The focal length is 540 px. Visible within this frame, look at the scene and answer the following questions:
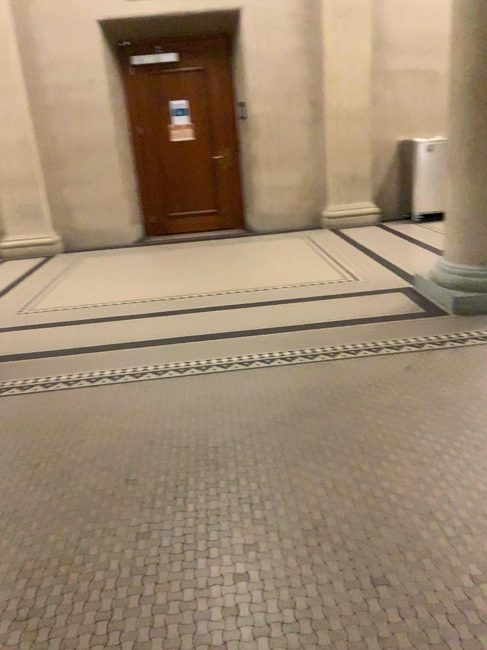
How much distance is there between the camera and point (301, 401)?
2613 mm

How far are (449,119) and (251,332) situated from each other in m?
1.86

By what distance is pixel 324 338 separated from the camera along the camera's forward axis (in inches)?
133

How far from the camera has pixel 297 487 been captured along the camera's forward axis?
1.98m

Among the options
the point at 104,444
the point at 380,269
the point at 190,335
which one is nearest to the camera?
the point at 104,444

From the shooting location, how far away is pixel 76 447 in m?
2.38

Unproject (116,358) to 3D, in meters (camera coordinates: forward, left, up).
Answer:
(3.34, 0.78, -0.25)

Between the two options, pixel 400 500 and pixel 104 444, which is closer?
pixel 400 500

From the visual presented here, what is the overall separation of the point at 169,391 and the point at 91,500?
2.96ft

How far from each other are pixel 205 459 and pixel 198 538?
1.51 ft

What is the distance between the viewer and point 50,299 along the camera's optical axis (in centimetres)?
467

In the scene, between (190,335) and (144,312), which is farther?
(144,312)

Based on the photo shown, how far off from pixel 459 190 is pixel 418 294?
0.81m

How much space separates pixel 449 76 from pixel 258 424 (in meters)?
2.54

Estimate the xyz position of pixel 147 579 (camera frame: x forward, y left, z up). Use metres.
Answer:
(1.62, 0.29, -0.78)

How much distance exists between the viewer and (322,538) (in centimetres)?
172

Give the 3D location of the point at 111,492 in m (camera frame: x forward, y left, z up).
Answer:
(2.04, 0.49, -0.66)

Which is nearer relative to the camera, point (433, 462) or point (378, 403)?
point (433, 462)

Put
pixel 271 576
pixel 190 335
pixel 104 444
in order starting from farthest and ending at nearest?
pixel 190 335, pixel 104 444, pixel 271 576

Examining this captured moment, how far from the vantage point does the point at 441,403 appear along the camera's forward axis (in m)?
2.48

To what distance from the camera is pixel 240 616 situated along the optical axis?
1.47 metres

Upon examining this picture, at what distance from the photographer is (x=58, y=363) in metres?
3.34

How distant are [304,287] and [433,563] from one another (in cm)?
301
